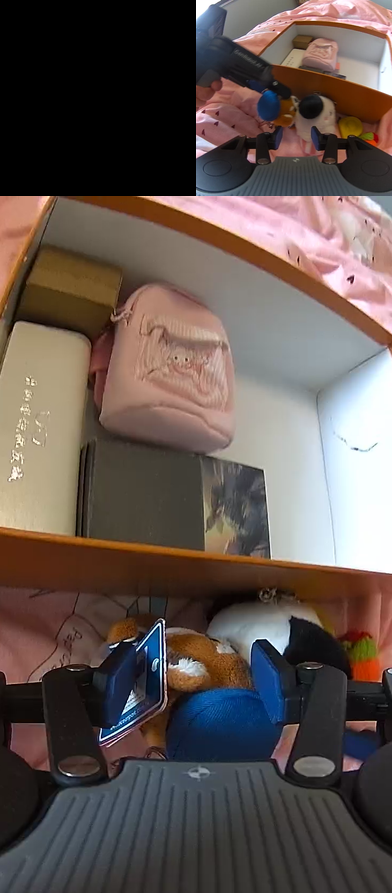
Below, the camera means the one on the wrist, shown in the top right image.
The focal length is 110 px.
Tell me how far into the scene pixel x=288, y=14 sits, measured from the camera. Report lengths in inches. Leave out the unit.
23.8
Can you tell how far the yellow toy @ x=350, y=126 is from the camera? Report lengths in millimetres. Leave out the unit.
209
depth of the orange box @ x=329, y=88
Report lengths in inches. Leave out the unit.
7.4
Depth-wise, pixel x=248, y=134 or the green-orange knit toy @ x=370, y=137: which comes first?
green-orange knit toy @ x=370, y=137
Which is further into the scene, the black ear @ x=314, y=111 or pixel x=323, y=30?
pixel x=323, y=30
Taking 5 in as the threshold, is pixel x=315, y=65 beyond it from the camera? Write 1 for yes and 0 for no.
1
